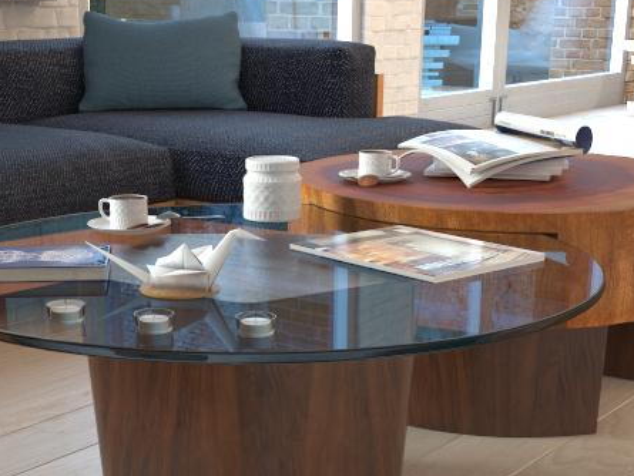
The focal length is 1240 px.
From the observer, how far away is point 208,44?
4337mm

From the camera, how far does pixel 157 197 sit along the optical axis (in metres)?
3.55

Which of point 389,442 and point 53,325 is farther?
point 389,442

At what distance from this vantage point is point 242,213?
2390 mm

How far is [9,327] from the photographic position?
1.55 m

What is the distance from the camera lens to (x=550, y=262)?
1.96 metres

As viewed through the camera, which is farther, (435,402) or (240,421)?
(435,402)

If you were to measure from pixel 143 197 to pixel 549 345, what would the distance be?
0.80 meters

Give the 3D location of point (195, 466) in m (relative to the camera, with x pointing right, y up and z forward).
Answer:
(-0.18, -0.34, 1.81)

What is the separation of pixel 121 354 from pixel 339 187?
1073 mm

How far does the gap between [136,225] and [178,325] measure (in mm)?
597

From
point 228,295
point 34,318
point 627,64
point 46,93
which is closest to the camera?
point 34,318

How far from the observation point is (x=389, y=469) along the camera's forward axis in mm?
1927

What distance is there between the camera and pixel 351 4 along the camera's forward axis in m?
6.52

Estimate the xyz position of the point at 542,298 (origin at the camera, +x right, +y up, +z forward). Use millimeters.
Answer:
(309, -85, 1733)

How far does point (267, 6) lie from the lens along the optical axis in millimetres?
6046

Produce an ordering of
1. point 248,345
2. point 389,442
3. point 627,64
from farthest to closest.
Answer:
point 627,64 → point 389,442 → point 248,345

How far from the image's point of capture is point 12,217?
3104 mm

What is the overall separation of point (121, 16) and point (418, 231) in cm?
337

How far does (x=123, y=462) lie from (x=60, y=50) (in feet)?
8.63

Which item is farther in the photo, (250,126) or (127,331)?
(250,126)

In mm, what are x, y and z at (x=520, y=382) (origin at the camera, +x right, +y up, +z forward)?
(386, -274, 2359)

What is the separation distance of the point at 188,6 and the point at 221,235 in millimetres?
3589
